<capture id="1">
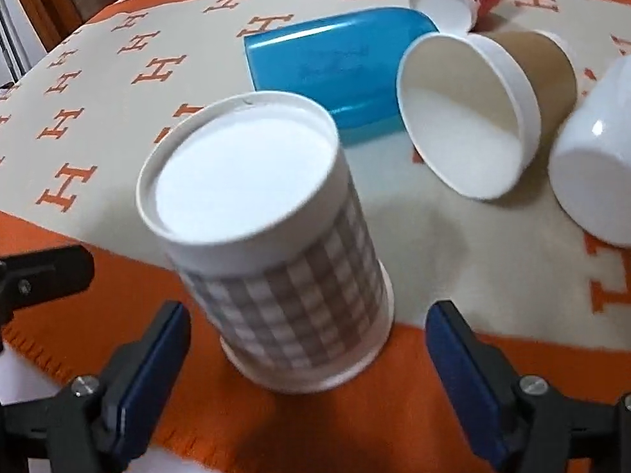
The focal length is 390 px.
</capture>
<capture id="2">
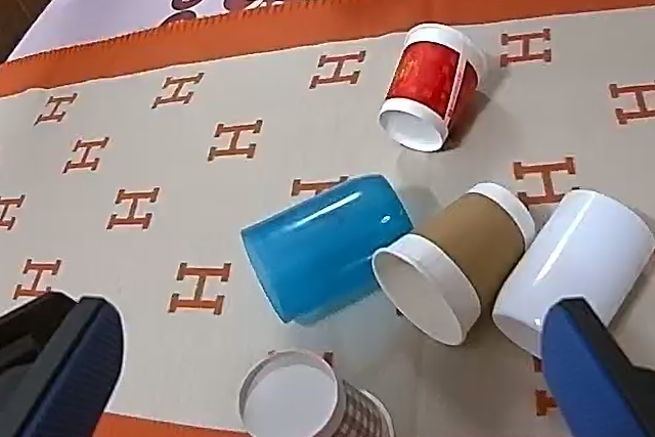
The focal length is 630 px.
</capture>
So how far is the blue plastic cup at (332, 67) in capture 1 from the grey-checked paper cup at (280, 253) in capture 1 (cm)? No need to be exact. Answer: 13 cm
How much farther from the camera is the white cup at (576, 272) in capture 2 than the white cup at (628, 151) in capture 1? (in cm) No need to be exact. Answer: 21 cm
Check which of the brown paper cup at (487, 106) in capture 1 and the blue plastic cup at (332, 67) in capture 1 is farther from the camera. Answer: The blue plastic cup
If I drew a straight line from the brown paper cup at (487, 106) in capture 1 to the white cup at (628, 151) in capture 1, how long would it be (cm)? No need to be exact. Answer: 6 cm
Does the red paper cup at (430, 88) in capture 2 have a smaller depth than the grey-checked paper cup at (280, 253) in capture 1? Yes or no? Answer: No
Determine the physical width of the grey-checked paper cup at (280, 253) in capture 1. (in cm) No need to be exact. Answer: 5 cm
